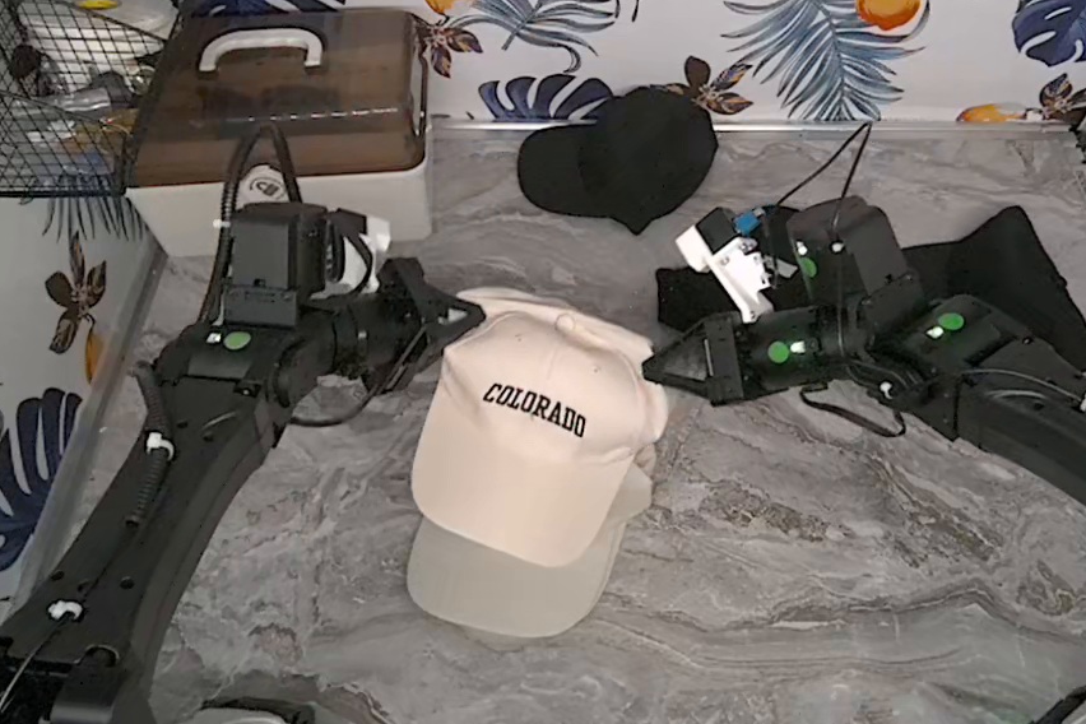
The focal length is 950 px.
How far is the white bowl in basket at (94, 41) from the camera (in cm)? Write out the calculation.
Edges: (23, 41), (165, 41)
Real size ≈ 12.3 cm
Apparent size = 165 - 23 = 142 px
Depth = focal length × real size / apparent size = 950 × 12.3 / 142 = 82.3 cm
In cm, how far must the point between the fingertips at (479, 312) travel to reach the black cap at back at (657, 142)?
45.9
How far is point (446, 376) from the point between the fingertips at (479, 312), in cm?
6.2
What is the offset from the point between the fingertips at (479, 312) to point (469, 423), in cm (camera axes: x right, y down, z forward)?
-0.2, 8.4, -5.1
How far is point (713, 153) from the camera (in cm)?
117.4
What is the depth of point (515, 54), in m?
1.181
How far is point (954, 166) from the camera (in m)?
1.208
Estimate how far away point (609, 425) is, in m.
0.753
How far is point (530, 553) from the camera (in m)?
0.711
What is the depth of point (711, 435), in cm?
97.2
